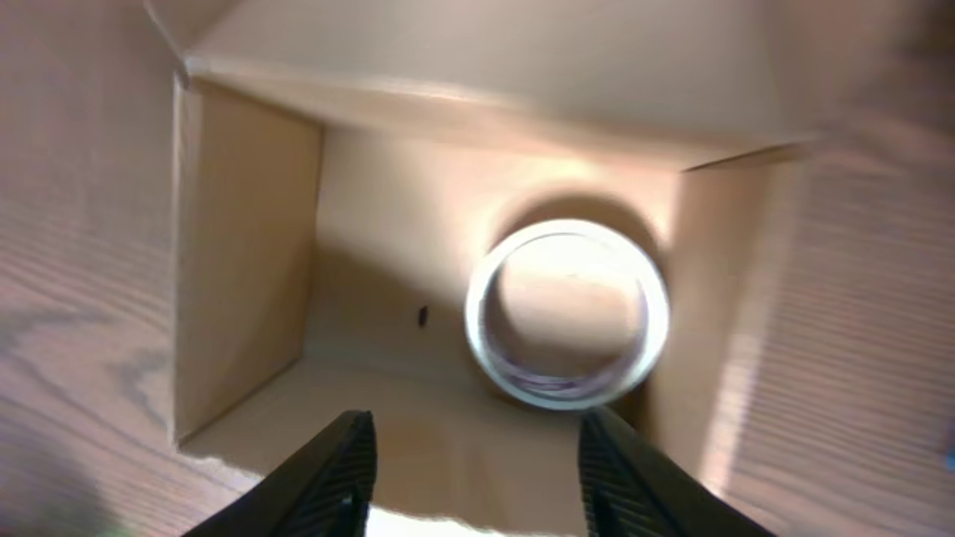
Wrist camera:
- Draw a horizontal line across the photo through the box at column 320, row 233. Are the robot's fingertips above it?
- No.
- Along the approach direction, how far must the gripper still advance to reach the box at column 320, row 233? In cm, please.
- About 17.3 centimetres, forward only.
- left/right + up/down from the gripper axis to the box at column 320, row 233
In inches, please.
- The gripper should go 3.3 inches to the left and 0.8 inches down.
